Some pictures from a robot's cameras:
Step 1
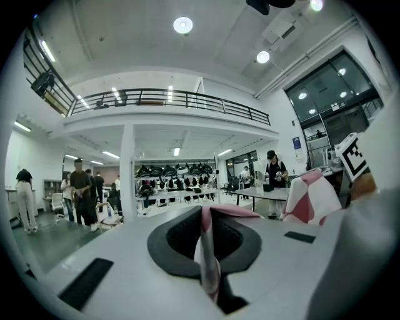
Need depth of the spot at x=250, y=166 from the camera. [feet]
Around 17.7 feet
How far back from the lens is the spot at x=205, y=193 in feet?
Around 7.0 feet
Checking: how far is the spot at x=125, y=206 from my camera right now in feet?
Around 4.8 feet
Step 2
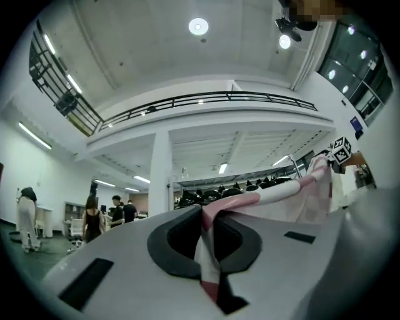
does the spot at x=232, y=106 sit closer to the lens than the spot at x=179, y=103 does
Yep
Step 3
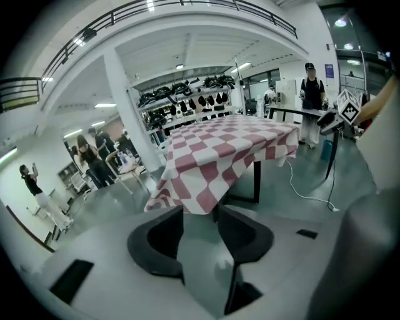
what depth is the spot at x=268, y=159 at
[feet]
Around 1.4 feet
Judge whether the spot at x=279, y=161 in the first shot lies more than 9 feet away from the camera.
Nope
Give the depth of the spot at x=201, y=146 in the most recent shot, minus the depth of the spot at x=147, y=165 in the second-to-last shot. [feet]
-8.8 feet
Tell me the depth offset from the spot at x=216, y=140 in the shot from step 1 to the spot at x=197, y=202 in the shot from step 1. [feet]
Around -4.6 feet
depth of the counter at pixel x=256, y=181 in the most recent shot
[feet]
Around 2.2 feet
